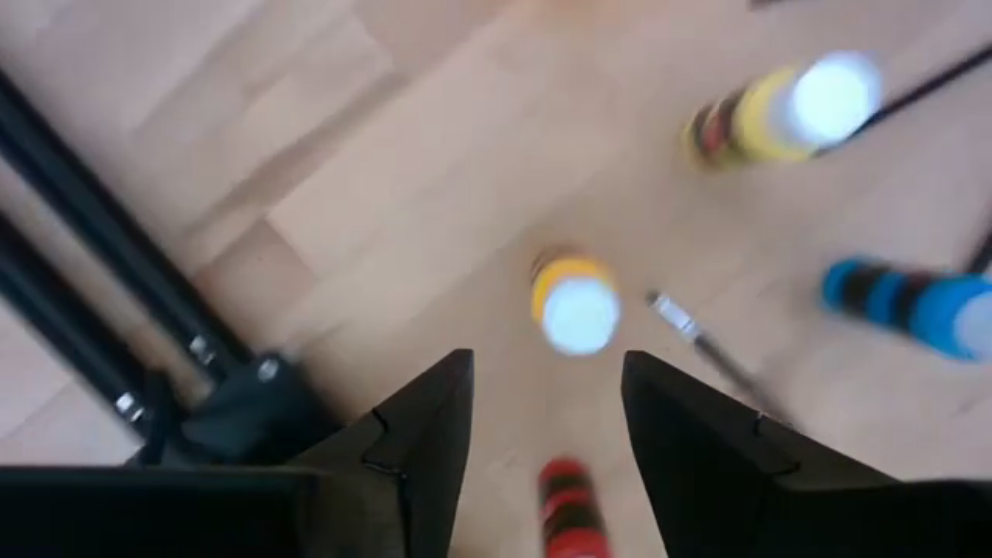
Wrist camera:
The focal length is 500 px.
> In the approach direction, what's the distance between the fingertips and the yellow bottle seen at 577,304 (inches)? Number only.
2.6
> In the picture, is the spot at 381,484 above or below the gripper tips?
Below.
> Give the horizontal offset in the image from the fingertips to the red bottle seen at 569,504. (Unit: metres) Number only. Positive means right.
0.024
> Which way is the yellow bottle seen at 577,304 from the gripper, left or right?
right
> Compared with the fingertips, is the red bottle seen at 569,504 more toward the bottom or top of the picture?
Bottom.
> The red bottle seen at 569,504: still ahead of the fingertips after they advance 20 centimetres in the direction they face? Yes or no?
No.
